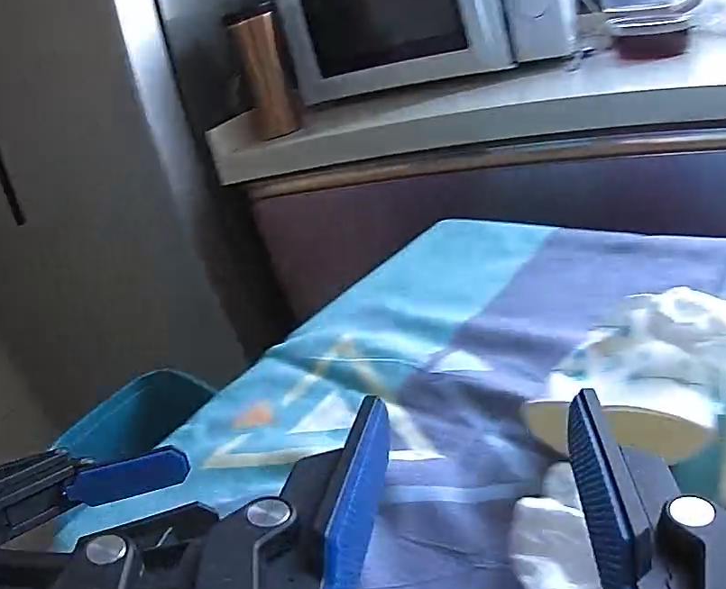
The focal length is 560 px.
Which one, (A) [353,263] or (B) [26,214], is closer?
(A) [353,263]

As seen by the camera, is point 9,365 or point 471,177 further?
point 9,365

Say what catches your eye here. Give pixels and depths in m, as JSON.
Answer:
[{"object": "tissue", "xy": [554, 570], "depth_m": 0.165}, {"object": "tall fridge", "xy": [49, 57], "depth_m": 0.711}]

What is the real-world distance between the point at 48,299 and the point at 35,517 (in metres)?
1.014

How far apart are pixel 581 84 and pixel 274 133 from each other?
1.452 ft

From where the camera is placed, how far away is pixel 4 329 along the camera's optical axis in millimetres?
1266

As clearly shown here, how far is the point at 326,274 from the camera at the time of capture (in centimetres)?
82.4

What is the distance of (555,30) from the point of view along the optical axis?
69.4 centimetres

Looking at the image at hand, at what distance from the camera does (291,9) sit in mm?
830

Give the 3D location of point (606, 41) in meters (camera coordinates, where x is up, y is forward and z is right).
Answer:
(0.425, 0.789, 0.390)

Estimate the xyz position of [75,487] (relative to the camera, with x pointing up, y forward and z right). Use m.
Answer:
(-0.085, 0.215, -0.133)

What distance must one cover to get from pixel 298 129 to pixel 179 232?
23.2cm

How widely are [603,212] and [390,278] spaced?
0.298m

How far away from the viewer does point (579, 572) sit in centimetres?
16.1

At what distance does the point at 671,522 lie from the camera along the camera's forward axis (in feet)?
0.217

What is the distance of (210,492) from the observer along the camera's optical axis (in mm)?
307

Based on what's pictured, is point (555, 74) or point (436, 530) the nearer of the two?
point (436, 530)

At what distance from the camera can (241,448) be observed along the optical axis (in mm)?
334
